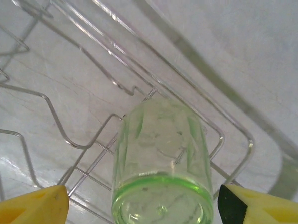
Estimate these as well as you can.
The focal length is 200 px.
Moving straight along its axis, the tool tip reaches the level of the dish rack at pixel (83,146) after 0.102 meters.
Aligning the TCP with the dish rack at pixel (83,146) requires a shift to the left.
